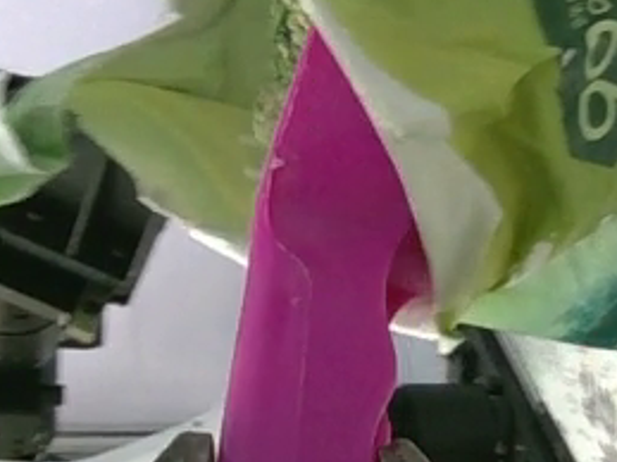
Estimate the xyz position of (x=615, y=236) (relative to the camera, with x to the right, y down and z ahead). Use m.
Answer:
(0.056, 0.001, 0.190)

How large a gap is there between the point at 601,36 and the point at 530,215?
0.03 m

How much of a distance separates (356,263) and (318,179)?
0.01m

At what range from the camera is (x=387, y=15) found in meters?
0.15

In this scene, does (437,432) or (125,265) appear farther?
(437,432)

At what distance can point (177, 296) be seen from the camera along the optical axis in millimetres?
895

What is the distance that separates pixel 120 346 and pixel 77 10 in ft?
0.98

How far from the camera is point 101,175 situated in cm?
33.0

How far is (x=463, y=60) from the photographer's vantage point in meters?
0.15

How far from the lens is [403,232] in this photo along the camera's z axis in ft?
0.48

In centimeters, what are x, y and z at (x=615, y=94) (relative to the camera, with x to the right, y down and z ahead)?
(4.9, -2.2, 16.7)

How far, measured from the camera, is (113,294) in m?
0.35

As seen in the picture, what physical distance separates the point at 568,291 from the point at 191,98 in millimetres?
82

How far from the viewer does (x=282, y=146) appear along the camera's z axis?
0.502ft

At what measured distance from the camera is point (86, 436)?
93.3cm

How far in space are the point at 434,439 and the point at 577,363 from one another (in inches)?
3.84

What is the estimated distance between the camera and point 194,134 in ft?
0.64

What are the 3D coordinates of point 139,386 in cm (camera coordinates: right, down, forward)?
(-15.4, 14.2, 92.8)

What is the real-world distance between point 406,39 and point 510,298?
6.7 centimetres
